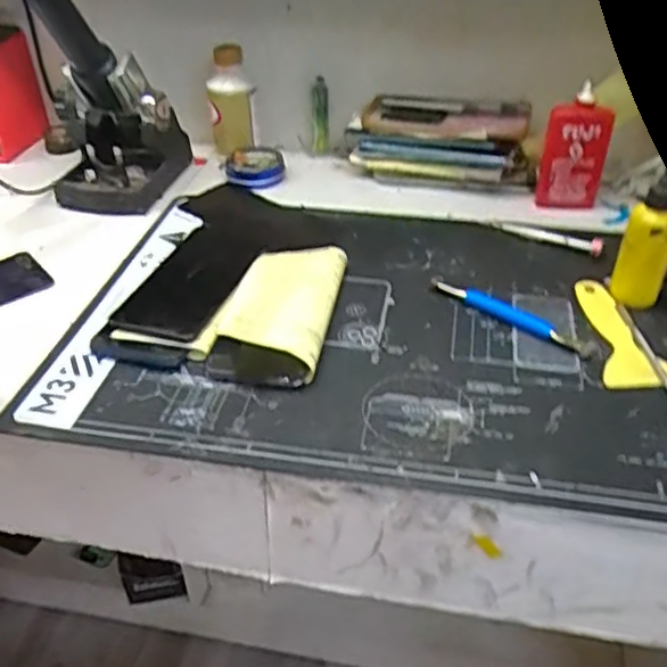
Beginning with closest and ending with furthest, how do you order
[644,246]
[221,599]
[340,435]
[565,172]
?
[340,435] → [644,246] → [565,172] → [221,599]

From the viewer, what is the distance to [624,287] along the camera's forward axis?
1.767 ft

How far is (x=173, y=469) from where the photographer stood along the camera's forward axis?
44.2cm

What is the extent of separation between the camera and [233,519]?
46.3 centimetres

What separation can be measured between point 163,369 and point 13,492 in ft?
0.443

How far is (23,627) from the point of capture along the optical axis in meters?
1.146

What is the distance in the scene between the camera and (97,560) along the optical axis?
113.6 centimetres

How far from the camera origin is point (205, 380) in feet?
1.582

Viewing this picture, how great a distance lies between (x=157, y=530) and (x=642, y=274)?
0.404 metres

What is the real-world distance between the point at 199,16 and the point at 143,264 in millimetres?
391

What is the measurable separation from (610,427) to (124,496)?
1.065 feet

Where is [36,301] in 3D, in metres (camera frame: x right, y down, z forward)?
(-0.248, -0.027, 0.578)

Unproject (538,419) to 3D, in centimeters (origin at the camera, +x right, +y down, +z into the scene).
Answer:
(13.4, 5.6, 45.2)

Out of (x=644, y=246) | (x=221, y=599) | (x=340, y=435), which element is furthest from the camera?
(x=221, y=599)

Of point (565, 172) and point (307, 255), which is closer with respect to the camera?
point (307, 255)

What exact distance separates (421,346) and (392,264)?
0.107m

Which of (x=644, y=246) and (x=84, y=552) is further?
(x=84, y=552)

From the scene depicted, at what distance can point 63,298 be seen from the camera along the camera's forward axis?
1.969ft

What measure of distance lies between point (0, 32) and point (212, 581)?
32.04 inches

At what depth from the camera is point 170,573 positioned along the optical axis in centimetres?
101.7

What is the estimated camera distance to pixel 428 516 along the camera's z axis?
1.378ft

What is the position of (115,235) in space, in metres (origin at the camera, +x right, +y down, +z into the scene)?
(-0.208, -0.094, 0.662)

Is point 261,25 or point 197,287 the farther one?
point 261,25
